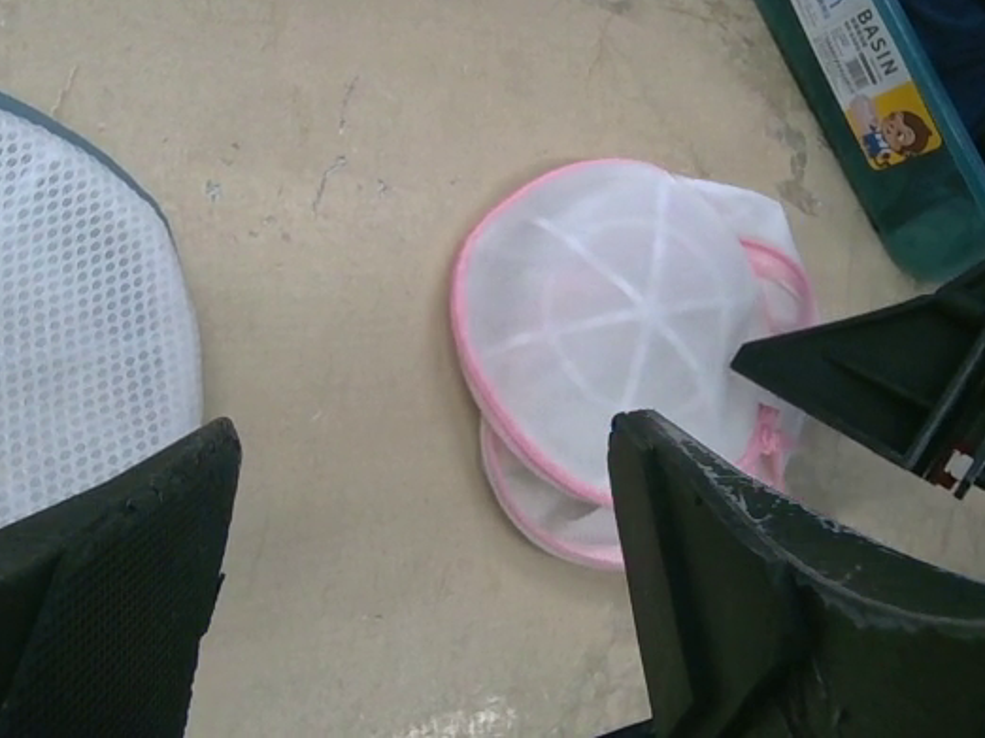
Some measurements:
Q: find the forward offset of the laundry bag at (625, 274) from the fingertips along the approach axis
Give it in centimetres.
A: 16 cm.
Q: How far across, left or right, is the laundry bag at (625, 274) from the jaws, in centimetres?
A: 7 cm to the right.
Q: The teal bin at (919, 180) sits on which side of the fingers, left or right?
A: Right.
